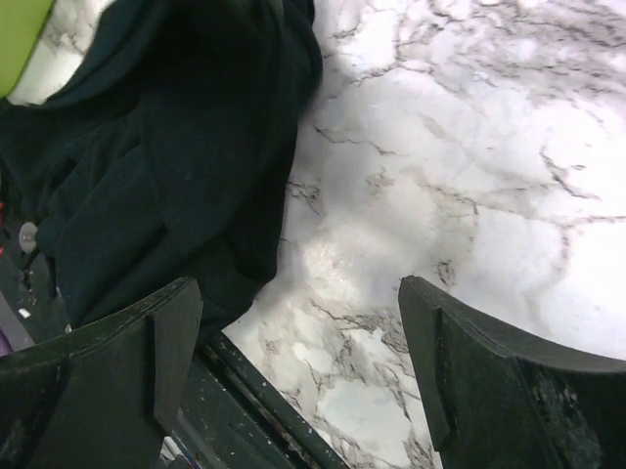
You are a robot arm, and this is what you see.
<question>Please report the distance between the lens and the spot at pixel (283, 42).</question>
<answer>The depth is 0.201 m.</answer>
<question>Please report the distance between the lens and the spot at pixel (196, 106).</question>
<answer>The depth is 0.209 m.</answer>
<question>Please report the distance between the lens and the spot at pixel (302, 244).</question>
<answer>The depth is 0.237 m.</answer>
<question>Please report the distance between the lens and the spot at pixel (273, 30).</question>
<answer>The depth is 0.193 m.</answer>
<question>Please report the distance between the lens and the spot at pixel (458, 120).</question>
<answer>The depth is 0.200 m.</answer>
